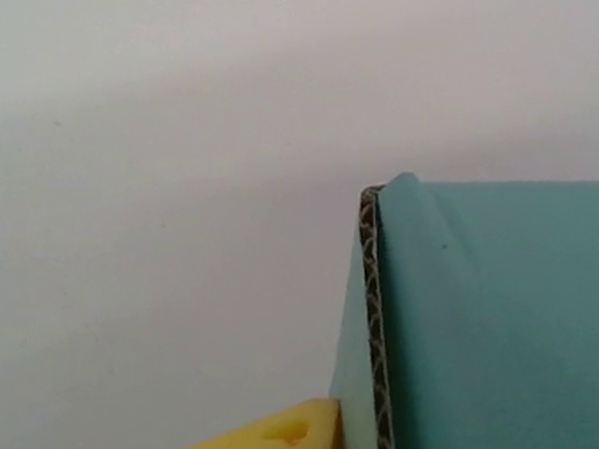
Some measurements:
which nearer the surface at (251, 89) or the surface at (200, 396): The surface at (200, 396).
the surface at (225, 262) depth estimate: 177 mm.
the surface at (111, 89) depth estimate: 211 mm.
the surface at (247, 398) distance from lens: 157 mm.
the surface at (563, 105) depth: 212 mm.
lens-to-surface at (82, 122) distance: 203 mm.
